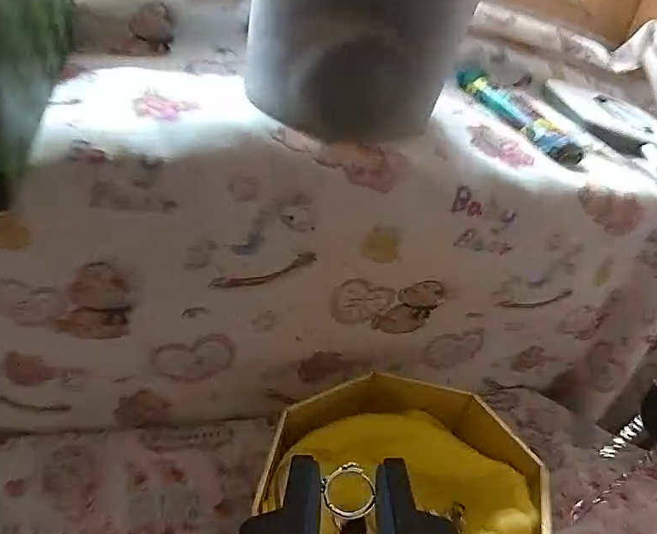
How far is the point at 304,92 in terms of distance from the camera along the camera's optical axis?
17.5 cm

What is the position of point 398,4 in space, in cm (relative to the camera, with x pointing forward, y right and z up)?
(15.4, 2.2, 8.7)

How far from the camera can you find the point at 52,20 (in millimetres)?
152

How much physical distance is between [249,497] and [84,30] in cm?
23.0

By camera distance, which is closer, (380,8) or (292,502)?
(292,502)

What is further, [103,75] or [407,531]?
[103,75]

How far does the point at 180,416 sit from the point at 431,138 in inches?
6.60

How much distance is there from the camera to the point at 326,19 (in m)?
0.157

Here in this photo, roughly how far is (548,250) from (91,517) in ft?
0.758

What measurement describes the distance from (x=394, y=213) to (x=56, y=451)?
18.4 cm

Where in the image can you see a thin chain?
[620, 480]

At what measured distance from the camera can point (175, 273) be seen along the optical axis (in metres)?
0.179

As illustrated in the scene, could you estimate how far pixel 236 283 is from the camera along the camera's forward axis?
0.191 meters

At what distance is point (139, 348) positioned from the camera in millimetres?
196

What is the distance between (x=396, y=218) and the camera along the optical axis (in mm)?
185

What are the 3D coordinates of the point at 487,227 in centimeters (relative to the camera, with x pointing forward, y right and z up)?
(19.6, 6.2, 1.6)

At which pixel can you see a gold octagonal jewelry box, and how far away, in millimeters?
(514, 449), 215 millimeters

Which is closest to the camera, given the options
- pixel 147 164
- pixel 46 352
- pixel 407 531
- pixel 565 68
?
pixel 407 531

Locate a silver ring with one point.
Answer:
[349, 495]

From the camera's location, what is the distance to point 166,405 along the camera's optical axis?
0.739 feet
